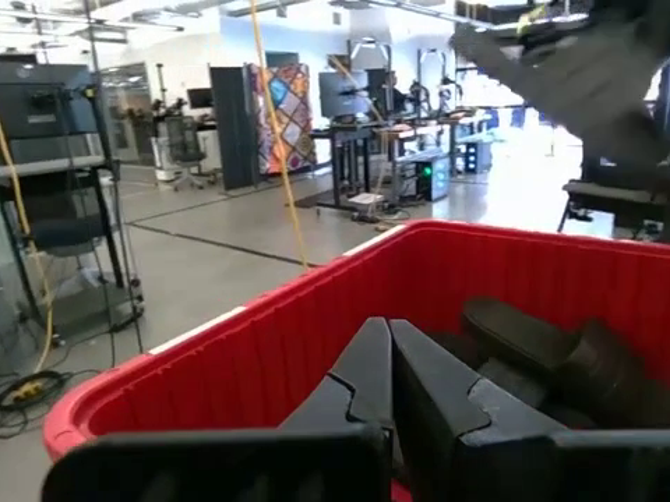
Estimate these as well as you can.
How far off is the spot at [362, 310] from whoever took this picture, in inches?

20.6 inches

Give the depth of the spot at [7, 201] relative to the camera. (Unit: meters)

2.194 meters

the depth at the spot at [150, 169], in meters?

6.153 meters

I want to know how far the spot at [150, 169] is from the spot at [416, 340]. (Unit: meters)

6.655 meters

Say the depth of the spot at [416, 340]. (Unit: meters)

0.091 meters

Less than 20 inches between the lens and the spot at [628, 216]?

no

